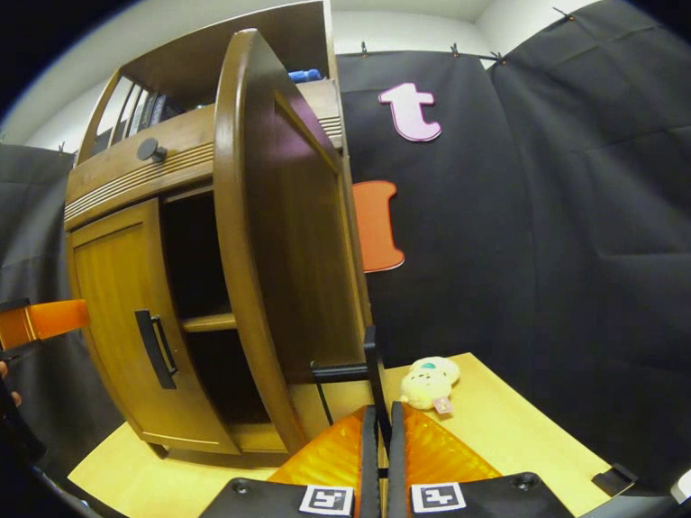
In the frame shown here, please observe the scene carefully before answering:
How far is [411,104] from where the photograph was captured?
98.1 cm

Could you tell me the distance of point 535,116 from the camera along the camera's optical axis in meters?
0.845

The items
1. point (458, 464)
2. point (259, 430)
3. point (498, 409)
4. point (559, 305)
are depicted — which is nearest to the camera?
point (458, 464)

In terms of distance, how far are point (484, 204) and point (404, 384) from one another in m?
0.789

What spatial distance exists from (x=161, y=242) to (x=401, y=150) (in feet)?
2.938

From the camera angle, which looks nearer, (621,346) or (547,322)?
(621,346)

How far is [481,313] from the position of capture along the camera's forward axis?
1.026 metres

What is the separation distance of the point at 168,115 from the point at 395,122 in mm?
805

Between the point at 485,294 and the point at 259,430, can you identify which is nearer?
the point at 259,430

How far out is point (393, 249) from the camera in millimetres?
1033

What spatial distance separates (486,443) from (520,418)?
0.127 meters

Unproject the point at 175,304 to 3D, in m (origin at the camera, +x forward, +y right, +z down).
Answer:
(0.406, -0.280, 0.077)

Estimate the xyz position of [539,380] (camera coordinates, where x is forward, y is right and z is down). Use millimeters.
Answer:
(933, 830, 588)

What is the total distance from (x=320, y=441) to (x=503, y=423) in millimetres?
657

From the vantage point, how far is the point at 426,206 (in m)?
1.015

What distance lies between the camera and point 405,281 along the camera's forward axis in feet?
3.421

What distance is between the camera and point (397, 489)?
0.056 m

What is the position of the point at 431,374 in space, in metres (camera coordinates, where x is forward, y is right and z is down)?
(0.748, 0.247, 0.380)

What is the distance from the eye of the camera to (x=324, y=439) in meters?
0.093

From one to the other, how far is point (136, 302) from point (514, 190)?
1.248 meters

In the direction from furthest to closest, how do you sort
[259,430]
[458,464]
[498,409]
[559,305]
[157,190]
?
[559,305] > [498,409] > [259,430] > [157,190] > [458,464]

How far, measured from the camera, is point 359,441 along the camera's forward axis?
8.9cm

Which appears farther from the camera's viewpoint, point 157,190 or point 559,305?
point 559,305
